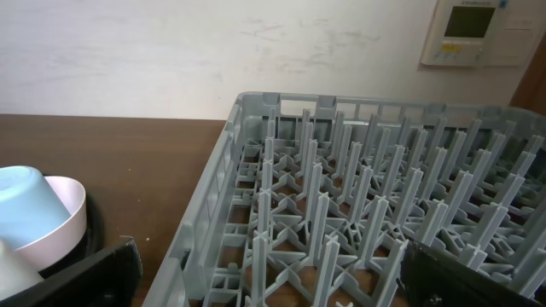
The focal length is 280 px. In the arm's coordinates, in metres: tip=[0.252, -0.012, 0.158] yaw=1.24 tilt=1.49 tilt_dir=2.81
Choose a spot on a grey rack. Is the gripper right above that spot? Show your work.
Grey rack: at (358, 205)
Where the gripper would land: below the picture
Offset right in the picture ≈ 0.104 m
Offset up in the picture ≈ 0.181 m
Picture right, in the arm's axes = (cos(yaw), sin(yaw)) = (cos(1.24), sin(1.24)) = (0.325, 0.946)
Picture up, in the arm's axes = (-sin(yaw), cos(yaw)) = (-0.946, 0.325)
Move = offset right * picture right + offset up * picture up = 0.104 * (0.325, 0.946) + 0.181 * (-0.946, 0.325) = (-0.137, 0.157) m
Target = tip + move = (0.252, -0.012) + (-0.137, 0.157) = (0.115, 0.145) m
Length of the move = sqrt((-0.137)^2 + 0.157^2) = 0.208 m
Lined up (within 0.02 m)? 0.208 >= 0.02, so no
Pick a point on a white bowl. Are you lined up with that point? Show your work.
White bowl: at (72, 233)
Where the gripper would land: below the picture
Offset right in the picture ≈ -0.208 m
Offset up in the picture ≈ 0.145 m
Picture right, in the arm's axes = (cos(yaw), sin(yaw)) = (cos(1.24), sin(1.24)) = (0.325, 0.946)
Picture up, in the arm's axes = (-sin(yaw), cos(yaw)) = (-0.946, 0.325)
Move = offset right * picture right + offset up * picture up = -0.208 * (0.325, 0.946) + 0.145 * (-0.946, 0.325) = (-0.205, -0.150) m
Target = tip + move = (0.252, -0.012) + (-0.205, -0.150) = (0.047, -0.162) m
Length of the move = sqrt((-0.205)^2 + (-0.150)^2) = 0.254 m
Lined up (within 0.02 m)? 0.254 >= 0.02, so no
